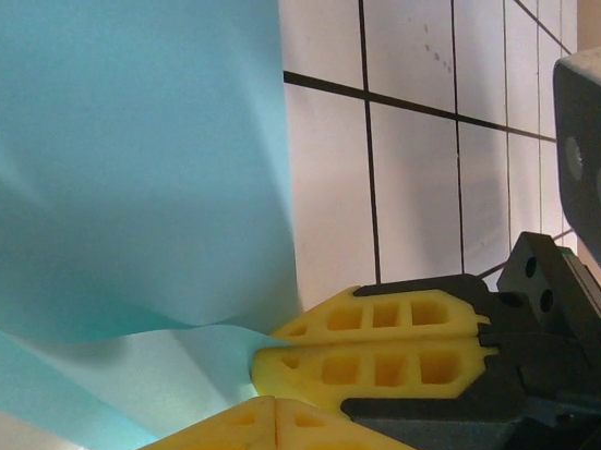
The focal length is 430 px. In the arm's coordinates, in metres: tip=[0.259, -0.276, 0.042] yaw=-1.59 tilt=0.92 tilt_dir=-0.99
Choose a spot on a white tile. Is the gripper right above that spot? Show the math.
White tile: at (408, 32)
Spot straight below the gripper: (179, 390)
Gap right in the picture ≈ 0.128 m
Gap up in the picture ≈ 0.146 m
Picture right, in the arm's axes = (cos(yaw), sin(yaw)) = (cos(-1.59), sin(-1.59)) = (-0.019, -1.000)
Picture up, in the arm's axes = (-sin(yaw), cos(yaw)) = (1.000, -0.019)
Move = gap right × picture right + gap up × picture up = 0.128 × (-0.019, -1.000) + 0.146 × (1.000, -0.019) = (0.144, -0.131) m
Target = tip + move = (0.259, -0.276) + (0.144, -0.131) = (0.403, -0.407) m
Distance to move = √(0.144² + (-0.131)²) = 0.195 m
Lined up (within 0.02 m)? 0.195 ≥ 0.02, so no
